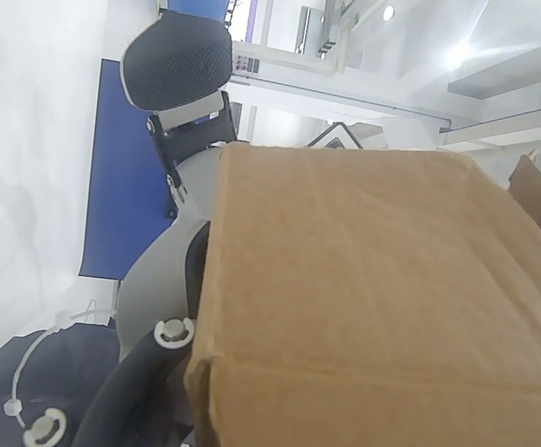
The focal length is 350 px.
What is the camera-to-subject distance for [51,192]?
387mm

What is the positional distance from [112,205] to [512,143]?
7.367 m

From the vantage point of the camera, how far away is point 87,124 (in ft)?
1.703

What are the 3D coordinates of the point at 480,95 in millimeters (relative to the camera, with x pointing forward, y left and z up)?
(6867, -3720, 2260)

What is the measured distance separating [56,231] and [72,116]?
0.502ft

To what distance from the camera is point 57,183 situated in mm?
404

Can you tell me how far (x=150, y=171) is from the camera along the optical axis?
63.5 cm

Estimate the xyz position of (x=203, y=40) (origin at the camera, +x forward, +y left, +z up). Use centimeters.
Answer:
(17.5, 3.3, 8.9)

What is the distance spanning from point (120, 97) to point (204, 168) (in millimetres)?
492

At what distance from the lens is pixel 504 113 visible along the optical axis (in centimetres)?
663.6

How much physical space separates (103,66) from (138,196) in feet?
0.744

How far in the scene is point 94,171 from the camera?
1.907 feet

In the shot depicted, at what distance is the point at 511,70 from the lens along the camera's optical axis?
6.018m

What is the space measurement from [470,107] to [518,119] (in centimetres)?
118.9

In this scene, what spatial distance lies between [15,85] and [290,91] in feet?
23.799

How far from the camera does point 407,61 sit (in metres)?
6.993

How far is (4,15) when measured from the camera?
246 millimetres

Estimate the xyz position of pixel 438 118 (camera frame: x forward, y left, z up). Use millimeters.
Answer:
(7447, -3249, 2026)
